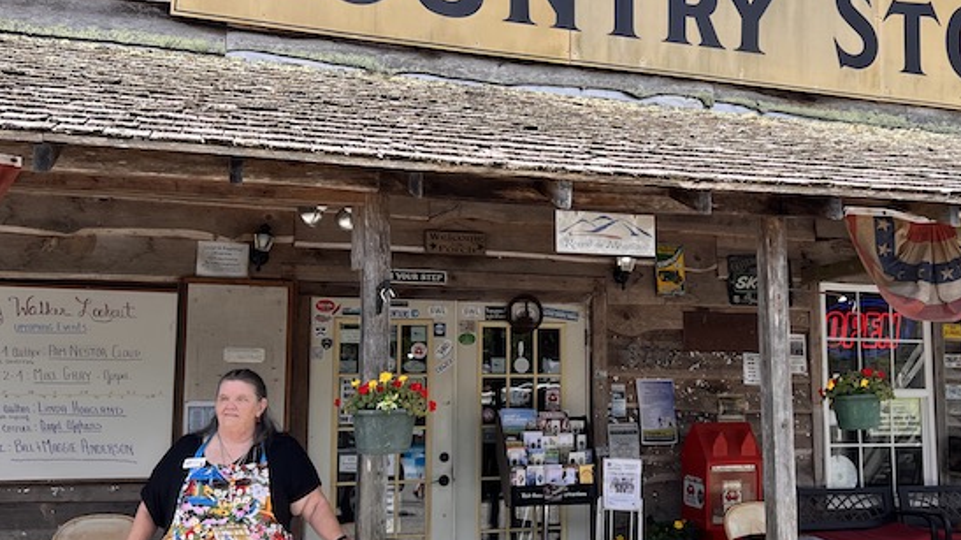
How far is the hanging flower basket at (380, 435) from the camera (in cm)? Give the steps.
Opposite edges: (353, 425), (415, 425)
Actual span ≈ 27.7 cm
Apparent span = 415 - 353 = 62 px
Focal length ≈ 1020 px
Distance from the camera = focal length * actual span / apparent span = 1020 * 27.7 / 62 = 455.7 cm
